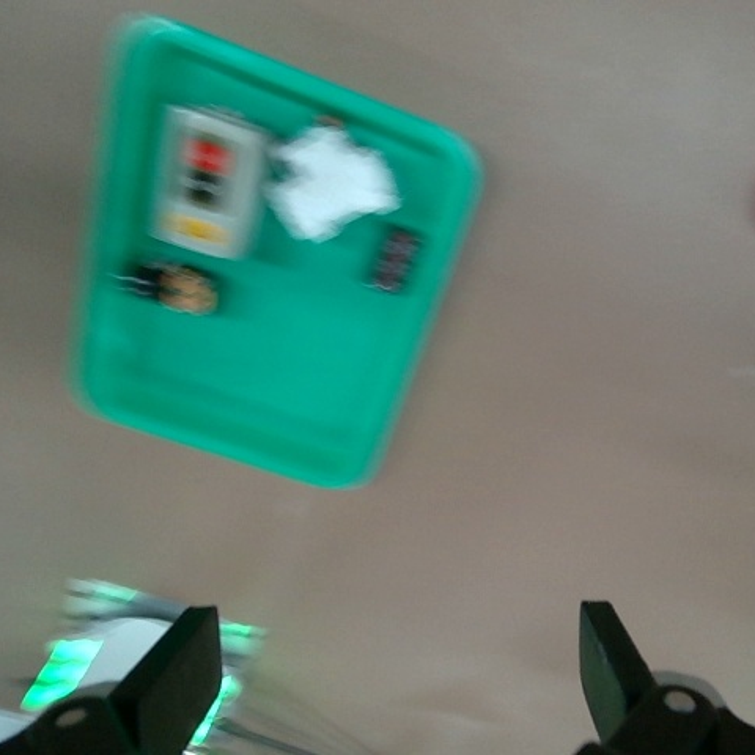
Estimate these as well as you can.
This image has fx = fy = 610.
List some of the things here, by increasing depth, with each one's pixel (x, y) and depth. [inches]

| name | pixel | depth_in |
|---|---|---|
| white electrical switch box | [209, 194] | 17.1 |
| crumpled white paper | [334, 181] | 17.5 |
| small black electronic component | [398, 252] | 18.7 |
| small black electronic component | [183, 288] | 19.3 |
| green plastic tray | [304, 367] | 21.5 |

